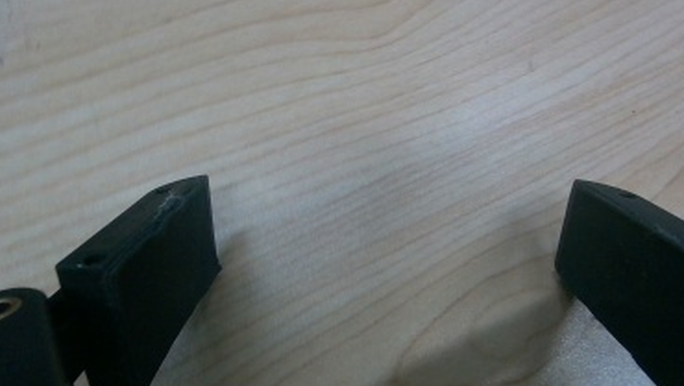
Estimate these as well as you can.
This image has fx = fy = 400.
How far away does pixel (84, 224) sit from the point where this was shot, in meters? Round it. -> roughly 0.11 meters
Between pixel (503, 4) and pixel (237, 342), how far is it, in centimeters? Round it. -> roughly 14 centimeters
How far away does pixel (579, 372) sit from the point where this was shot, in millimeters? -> roughly 89 millimeters
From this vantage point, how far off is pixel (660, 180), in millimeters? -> roughly 108 millimeters
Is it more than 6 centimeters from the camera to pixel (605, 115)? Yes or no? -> yes
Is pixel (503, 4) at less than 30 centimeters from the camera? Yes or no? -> yes
